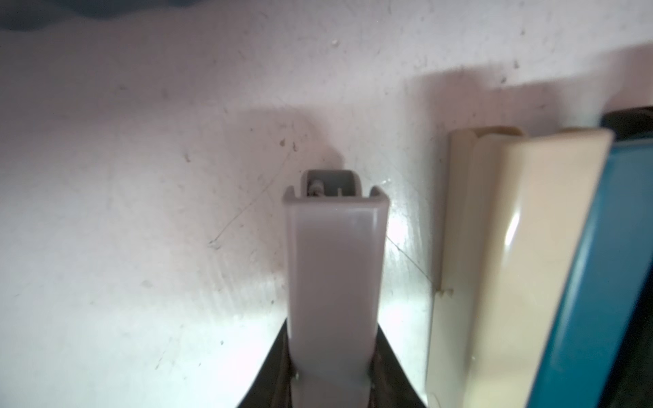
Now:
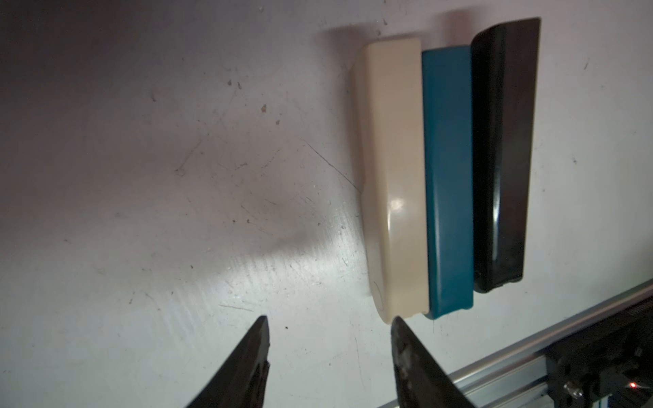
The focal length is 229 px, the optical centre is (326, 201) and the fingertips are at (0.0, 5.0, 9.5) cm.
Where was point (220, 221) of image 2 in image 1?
[257, 300]
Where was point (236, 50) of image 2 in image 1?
[295, 101]
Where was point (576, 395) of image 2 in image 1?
out of view
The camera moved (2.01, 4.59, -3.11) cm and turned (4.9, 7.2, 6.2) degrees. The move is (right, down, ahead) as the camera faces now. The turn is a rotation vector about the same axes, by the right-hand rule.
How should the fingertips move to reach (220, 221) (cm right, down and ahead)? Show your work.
Same point in image 1: (257, 300)
Lens distortion: small
Without the rotation = (257, 300) rotated by (-4.9, -7.2, -6.2) degrees = (234, 339)
Shift in y = 339 − 221 = 118 px
Pixels from centre = 339 − 201 = 138 px
Depth = (focal length × move down − pixels from centre × move ahead) ÷ shift = (229 × 4.59 − 138 × (-3.11)) ÷ 118 = (1051.11 − (-429.18)) ÷ 118 = 1480.29 ÷ 118 = 12.5 cm
Right of the camera = (x − centre x) × depth ÷ focal length = (220 − 326) × 12.5 ÷ 229 = -5.8 cm
Down from the camera = (y − centre y) × depth ÷ focal length = (221 − 201) × 12.5 ÷ 229 = 1.1 cm
From the fingertips = (right, down, depth) − fingertips = (-5.8, 1.1, 12.5) − (0.0, 5.0, 9.5) = (-5.8, -3.9, 3.0) cm
If I closed now, would that point be between the fingertips? no
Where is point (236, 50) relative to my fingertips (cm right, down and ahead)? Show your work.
Same point in image 1: (295, 101)
Lens distortion: small
Without the rotation = (295, 101) rotated by (-4.9, -7.2, -6.2) degrees = (257, 127)
Shift in y = 127 − 50 = 77 px
Pixels from centre = 127 − 201 = -74 px
Depth = (focal length × move down − pixels from centre × move ahead) ÷ shift = (229 × 4.59 − (-74) × (-3.11)) ÷ 77 = (1051.11 − 230.14) ÷ 77 = 820.97 ÷ 77 = 10.7 cm
Right of the camera ≈ -4.2 cm
Down from the camera ≈ -6.7 cm
From the fingertips = (right, down, depth) − fingertips = (-4.2, -6.7, 10.7) − (0.0, 5.0, 9.5) = (-4.2, -11.7, 1.2) cm
If I closed now, would that point be between the fingertips? no
